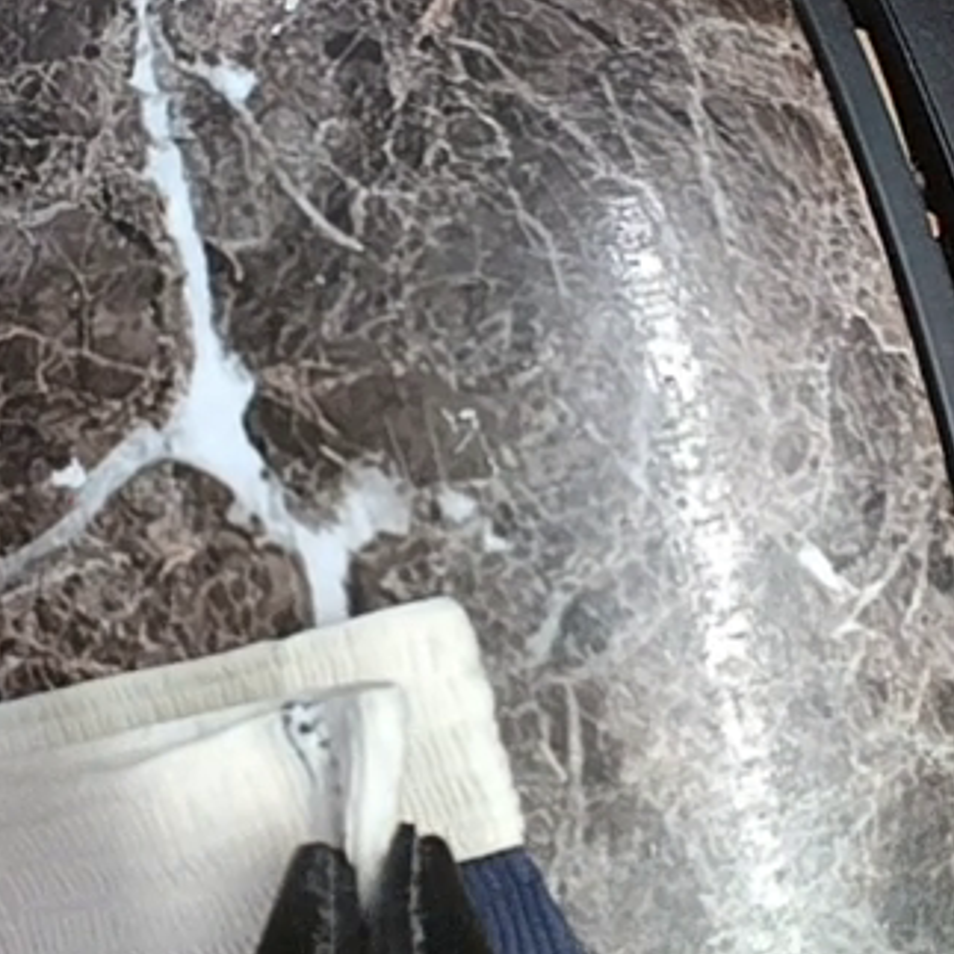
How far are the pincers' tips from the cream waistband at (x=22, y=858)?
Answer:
4 centimetres
